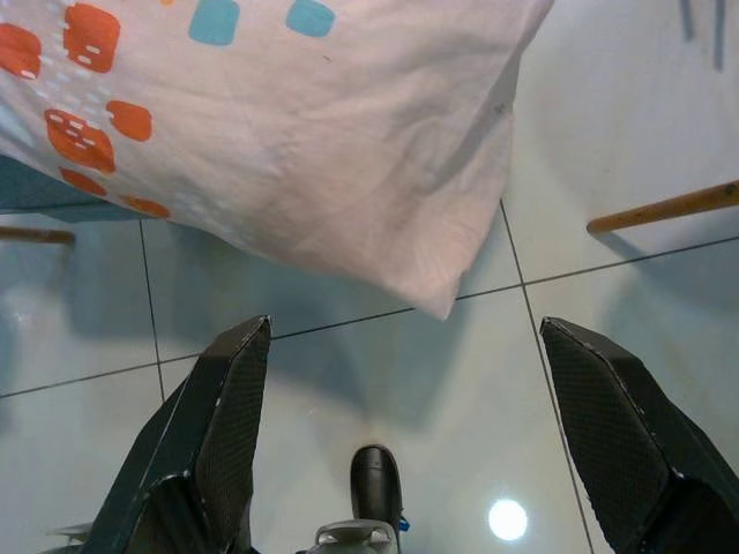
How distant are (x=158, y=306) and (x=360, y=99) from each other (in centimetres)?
68.1

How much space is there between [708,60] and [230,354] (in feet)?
2.93

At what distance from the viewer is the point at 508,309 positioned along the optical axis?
71.7cm

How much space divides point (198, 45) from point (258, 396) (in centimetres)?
18.5

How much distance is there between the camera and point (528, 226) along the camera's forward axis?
72.7 centimetres

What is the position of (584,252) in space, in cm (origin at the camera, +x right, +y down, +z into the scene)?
(32.9, -2.9, 71.6)

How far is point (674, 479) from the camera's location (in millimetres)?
66

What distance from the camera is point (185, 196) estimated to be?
25.6 cm

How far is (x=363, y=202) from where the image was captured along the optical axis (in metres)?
0.24

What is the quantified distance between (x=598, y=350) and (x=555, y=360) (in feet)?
0.06

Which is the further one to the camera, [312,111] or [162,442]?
[312,111]

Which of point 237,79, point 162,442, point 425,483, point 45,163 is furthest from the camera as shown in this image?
point 425,483

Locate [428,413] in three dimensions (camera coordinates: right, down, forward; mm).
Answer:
(89, 213, 699)

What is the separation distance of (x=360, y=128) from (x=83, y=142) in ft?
0.54

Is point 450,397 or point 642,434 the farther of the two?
point 450,397

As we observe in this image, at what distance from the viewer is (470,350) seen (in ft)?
2.33

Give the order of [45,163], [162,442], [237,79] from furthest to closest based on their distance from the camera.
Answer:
[45,163] → [237,79] → [162,442]

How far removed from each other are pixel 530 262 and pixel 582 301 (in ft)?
0.32

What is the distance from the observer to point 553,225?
722 mm

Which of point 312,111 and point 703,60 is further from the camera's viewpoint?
point 703,60

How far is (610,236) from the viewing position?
71.7 centimetres

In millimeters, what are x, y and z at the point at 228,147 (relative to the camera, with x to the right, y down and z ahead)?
(-67, -59, 223)

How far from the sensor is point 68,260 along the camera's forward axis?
2.718 feet
